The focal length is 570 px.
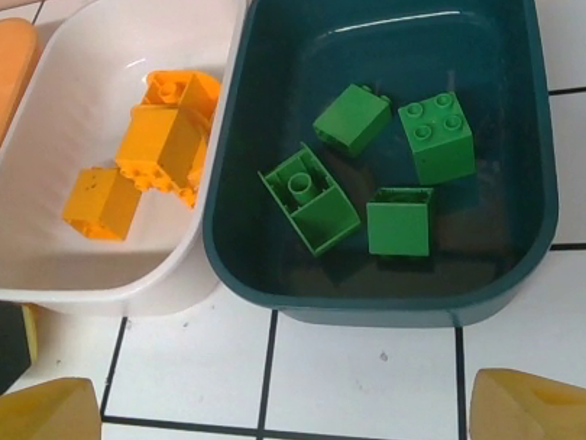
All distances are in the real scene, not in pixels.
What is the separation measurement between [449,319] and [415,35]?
208 millimetres

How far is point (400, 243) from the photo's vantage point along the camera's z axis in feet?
0.992

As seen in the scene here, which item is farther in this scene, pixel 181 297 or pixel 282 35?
pixel 282 35

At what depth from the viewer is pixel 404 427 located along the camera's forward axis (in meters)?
0.279

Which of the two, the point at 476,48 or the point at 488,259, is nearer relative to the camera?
the point at 488,259

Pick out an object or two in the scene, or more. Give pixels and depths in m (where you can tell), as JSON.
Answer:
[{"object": "teal tray", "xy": [530, 232]}, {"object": "white tray", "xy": [23, 217], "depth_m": 0.376}]

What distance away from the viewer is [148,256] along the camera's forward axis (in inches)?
14.58

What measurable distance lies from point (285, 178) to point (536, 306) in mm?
144

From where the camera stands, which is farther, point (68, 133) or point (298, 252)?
point (68, 133)

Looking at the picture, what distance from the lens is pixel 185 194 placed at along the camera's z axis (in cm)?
36.3

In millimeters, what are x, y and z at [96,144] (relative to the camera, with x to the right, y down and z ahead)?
(-152, -59, 433)

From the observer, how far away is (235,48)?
346 millimetres

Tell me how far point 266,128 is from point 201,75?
6.3cm

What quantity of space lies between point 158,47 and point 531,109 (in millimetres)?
292

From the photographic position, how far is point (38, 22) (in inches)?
21.85

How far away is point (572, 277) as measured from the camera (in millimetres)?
288

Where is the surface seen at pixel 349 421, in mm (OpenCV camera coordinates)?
(28, 100, 288)

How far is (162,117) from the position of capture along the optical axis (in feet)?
1.099
